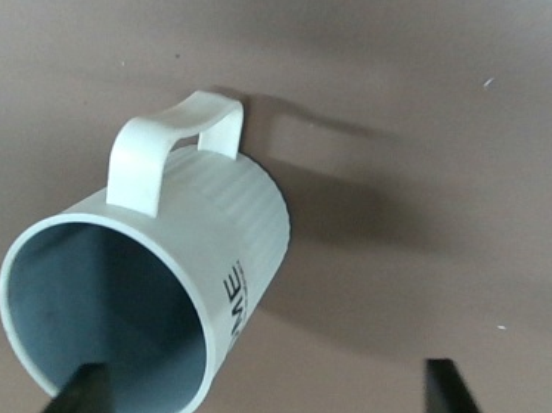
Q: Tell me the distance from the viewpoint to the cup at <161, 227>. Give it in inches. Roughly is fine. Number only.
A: 7
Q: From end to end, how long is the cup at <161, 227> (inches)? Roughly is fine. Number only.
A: 5
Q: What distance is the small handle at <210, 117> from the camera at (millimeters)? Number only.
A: 226
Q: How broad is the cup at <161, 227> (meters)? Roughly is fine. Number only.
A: 0.07
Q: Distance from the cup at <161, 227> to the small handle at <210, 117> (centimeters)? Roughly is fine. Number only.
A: 6
